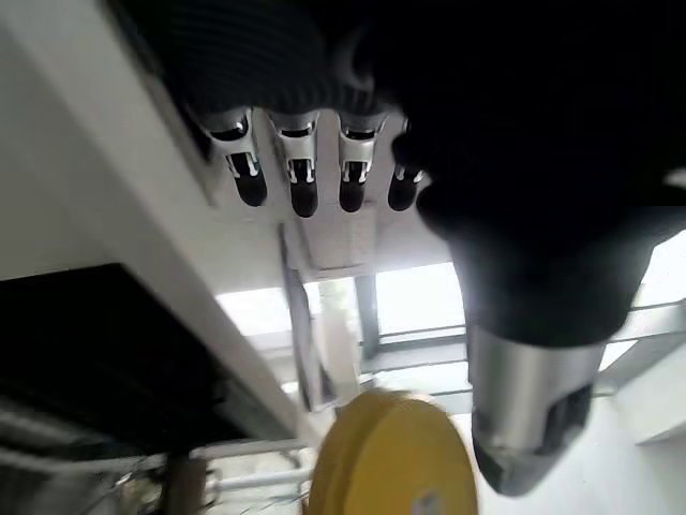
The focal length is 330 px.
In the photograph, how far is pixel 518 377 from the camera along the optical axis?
10.1 centimetres

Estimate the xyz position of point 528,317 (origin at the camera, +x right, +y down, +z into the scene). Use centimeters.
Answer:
(3.5, 0.8, 6.4)

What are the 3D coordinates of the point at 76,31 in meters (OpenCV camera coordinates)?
(-0.075, -0.067, 0.090)

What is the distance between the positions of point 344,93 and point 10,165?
0.593 feet

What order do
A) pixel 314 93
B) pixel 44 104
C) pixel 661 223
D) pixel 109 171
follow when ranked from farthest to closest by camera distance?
1. pixel 109 171
2. pixel 44 104
3. pixel 314 93
4. pixel 661 223

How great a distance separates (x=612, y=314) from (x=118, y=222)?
18.3 cm

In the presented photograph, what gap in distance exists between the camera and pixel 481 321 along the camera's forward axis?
0.071 m

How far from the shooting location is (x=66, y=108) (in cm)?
9.8

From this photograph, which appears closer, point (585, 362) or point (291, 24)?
point (291, 24)

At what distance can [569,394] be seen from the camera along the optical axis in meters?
0.109

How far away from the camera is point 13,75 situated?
0.274 ft

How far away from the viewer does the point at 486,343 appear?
7.7cm

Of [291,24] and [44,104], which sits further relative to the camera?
[44,104]

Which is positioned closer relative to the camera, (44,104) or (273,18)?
(273,18)

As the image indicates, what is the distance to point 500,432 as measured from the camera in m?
0.138

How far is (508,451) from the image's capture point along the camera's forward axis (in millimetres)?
153

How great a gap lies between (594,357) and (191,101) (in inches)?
4.04

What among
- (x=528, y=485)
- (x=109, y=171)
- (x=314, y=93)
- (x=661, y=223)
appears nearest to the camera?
(x=661, y=223)

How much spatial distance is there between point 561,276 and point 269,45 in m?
0.059

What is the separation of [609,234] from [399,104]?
0.120 feet

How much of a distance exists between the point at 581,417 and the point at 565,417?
0.017 meters

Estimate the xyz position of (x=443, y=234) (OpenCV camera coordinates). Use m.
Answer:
(0.017, -0.008, 0.062)

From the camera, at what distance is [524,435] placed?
0.131 meters
